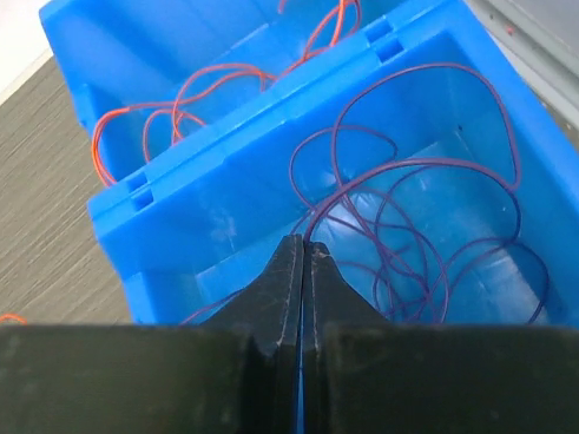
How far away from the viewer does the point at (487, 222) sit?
Roughly 26.8 cm

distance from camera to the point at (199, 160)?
Roughly 22.0 cm

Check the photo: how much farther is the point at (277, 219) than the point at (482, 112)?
Roughly 10.1 cm

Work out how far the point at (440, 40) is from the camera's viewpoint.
Roughly 19.2 cm

